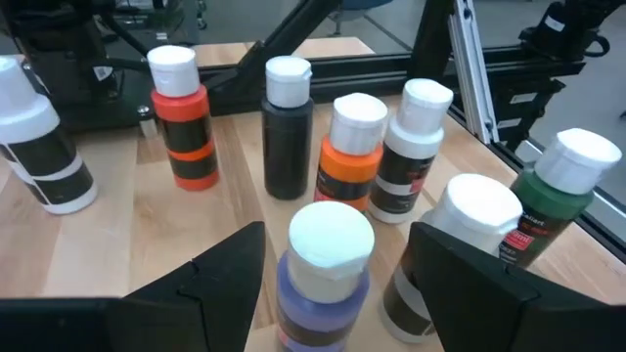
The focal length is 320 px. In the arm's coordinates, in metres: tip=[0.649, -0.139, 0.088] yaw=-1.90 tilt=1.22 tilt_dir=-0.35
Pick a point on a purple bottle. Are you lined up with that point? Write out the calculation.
Purple bottle: at (325, 256)
Going straight down, the gripper lands at: (344, 234)
Offset right in the image ~ -0.007 m
Offset up in the image ~ -0.015 m
Image right, in the arm's axes = (cos(yaw), sin(yaw)) = (cos(-1.90), sin(-1.90)) = (-0.323, -0.946)
Image up, in the arm's axes = (-sin(yaw), cos(yaw)) = (0.946, -0.323)
Move = offset right * image right + offset up * image up = -0.007 * (-0.323, -0.946) + (-0.015) * (0.946, -0.323) = (-0.012, 0.011) m
New position = tip + move = (0.649, -0.139) + (-0.012, 0.011) = (0.637, -0.128) m
Distance to move = sqrt((-0.012)**2 + 0.011**2) = 0.016 m
Lined up (within 0.02 m)? 0.016 < 0.02, so yes
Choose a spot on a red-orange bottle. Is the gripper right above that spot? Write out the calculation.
Red-orange bottle: at (183, 116)
Going straight down, the gripper lands at: (344, 234)
Offset right in the image ~ -0.092 m
Offset up in the image ~ 0.105 m
Image right, in the arm's axes = (cos(yaw), sin(yaw)) = (cos(-1.90), sin(-1.90)) = (-0.323, -0.946)
Image up, in the arm's axes = (-sin(yaw), cos(yaw)) = (0.946, -0.323)
Move = offset right * image right + offset up * image up = -0.092 * (-0.323, -0.946) + 0.105 * (0.946, -0.323) = (0.129, 0.053) m
New position = tip + move = (0.649, -0.139) + (0.129, 0.053) = (0.778, -0.086) m
Distance to move = sqrt(0.129**2 + 0.053**2) = 0.139 m
Lined up (within 0.02 m)? 0.139 >= 0.02, so no
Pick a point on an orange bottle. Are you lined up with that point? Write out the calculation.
Orange bottle: at (353, 148)
Going straight down, the gripper lands at: (344, 234)
Offset right in the image ~ 0.010 m
Offset up in the image ~ 0.060 m
Image right, in the arm's axes = (cos(yaw), sin(yaw)) = (cos(-1.90), sin(-1.90)) = (-0.323, -0.946)
Image up, in the arm's axes = (-sin(yaw), cos(yaw)) = (0.946, -0.323)
Move = offset right * image right + offset up * image up = 0.010 * (-0.323, -0.946) + 0.060 * (0.946, -0.323) = (0.054, -0.029) m
New position = tip + move = (0.649, -0.139) + (0.054, -0.029) = (0.703, -0.168) m
Distance to move = sqrt(0.054**2 + (-0.029)**2) = 0.061 m
Lined up (within 0.02 m)? 0.061 >= 0.02, so no
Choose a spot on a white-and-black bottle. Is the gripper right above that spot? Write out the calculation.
White-and-black bottle: at (409, 152)
Going straight down, the gripper lands at: (344, 234)
Offset right in the image ~ 0.047 m
Offset up in the image ~ 0.083 m
Image right, in the arm's axes = (cos(yaw), sin(yaw)) = (cos(-1.90), sin(-1.90)) = (-0.323, -0.946)
Image up, in the arm's axes = (-sin(yaw), cos(yaw)) = (0.946, -0.323)
Move = offset right * image right + offset up * image up = 0.047 * (-0.323, -0.946) + 0.083 * (0.946, -0.323) = (0.063, -0.071) m
New position = tip + move = (0.649, -0.139) + (0.063, -0.071) = (0.712, -0.210) m
Distance to move = sqrt(0.063**2 + (-0.071)**2) = 0.095 m
Lined up (within 0.02 m)? 0.095 >= 0.02, so no
